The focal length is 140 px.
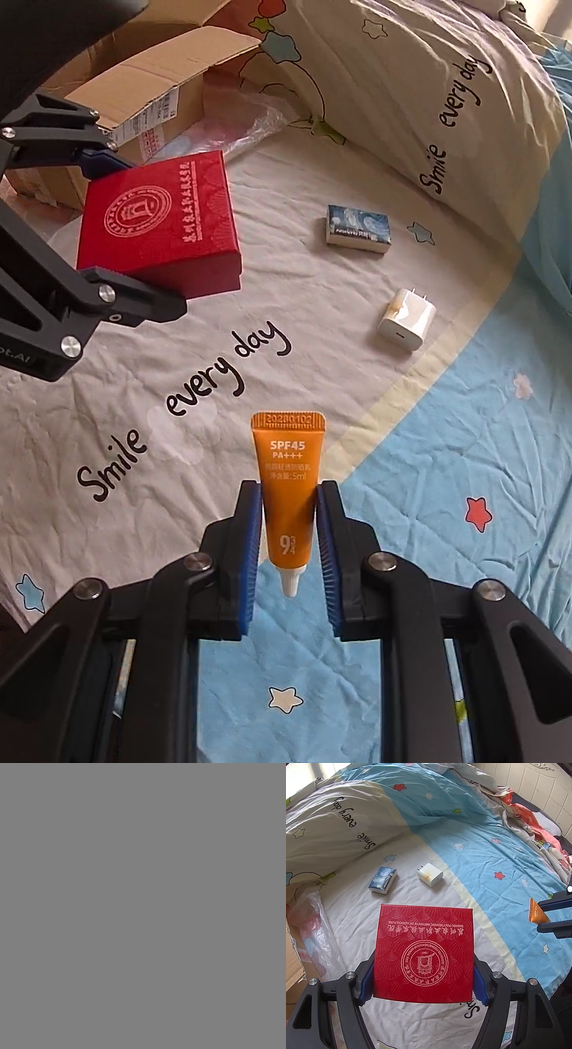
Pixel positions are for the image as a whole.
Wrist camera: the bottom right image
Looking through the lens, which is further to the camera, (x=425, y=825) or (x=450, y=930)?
(x=425, y=825)

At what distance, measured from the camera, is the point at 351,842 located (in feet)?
0.957

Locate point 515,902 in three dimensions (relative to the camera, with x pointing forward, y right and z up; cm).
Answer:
(29.1, 22.0, 1.2)

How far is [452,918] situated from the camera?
95mm

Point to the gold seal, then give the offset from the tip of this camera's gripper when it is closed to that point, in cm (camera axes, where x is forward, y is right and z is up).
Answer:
(425, 956), offset (-4.4, 0.4, 0.9)

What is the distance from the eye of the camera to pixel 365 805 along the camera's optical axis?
0.817ft

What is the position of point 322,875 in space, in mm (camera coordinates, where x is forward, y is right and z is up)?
(302, -312, 95)

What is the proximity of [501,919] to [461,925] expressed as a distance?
0.746 feet

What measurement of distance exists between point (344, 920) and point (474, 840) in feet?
1.446

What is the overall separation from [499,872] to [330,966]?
47.6 centimetres

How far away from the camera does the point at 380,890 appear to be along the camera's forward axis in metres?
0.277

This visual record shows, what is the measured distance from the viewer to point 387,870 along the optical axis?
0.979 ft

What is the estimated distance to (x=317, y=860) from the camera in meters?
0.258

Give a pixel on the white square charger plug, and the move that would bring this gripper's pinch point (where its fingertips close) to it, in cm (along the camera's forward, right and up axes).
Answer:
[430,874], offset (16.4, 0.9, 11.0)

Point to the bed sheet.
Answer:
(483, 868)

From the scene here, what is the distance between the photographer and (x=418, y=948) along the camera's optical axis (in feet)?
0.282

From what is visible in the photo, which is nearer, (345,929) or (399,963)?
(399,963)

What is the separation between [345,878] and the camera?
0.319 m

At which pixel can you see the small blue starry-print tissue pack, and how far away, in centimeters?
(383,880), 28.6 centimeters

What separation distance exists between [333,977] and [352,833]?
1.118ft
